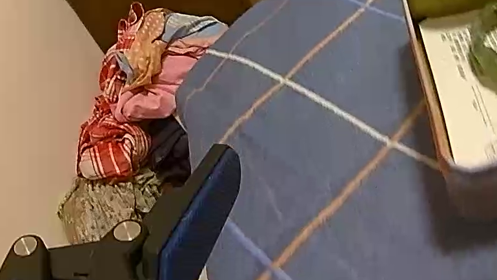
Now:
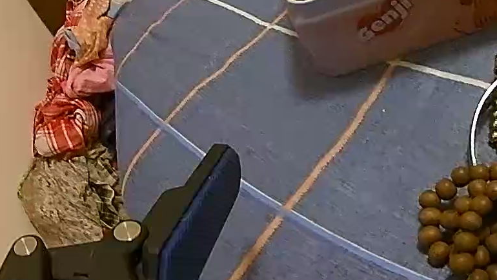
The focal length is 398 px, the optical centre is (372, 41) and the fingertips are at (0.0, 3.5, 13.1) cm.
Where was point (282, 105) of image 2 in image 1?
[417, 259]
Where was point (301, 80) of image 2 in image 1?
[435, 223]
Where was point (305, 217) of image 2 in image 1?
out of view
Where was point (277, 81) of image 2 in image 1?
[408, 223]
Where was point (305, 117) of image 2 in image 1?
[447, 277]
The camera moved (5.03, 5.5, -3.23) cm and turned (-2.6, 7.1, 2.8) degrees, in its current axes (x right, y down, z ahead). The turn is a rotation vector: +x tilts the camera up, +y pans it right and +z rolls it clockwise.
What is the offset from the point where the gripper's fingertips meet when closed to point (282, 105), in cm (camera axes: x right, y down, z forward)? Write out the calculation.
Match in image 1: (417, 259)
Lens distortion: too large to triangulate
Depth ≈ 19.0 cm
Right of the camera ≈ -4.4 cm
Down from the camera ≈ 3.2 cm
Offset = (right, down, depth) - fingertips = (-4.4, 3.2, 19.0) - (0.0, 3.5, 13.1) = (-4.4, -0.3, 5.9) cm
Between the fingers? no
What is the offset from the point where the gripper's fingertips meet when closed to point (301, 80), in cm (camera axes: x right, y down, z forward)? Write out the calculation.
Match in image 1: (435, 223)
Lens distortion: too large to triangulate
Depth ≈ 20.2 cm
Right of the camera = (x - centre x) · depth / focal length = (301 - 372) · 20.2 / 398 = -3.6 cm
Down from the camera = (y - centre y) · depth / focal length = (80 - 41) · 20.2 / 398 = 2.0 cm
Offset = (right, down, depth) - fingertips = (-3.6, 2.0, 20.2) - (0.0, 3.5, 13.1) = (-3.6, -1.5, 7.1) cm
Between the fingers? no
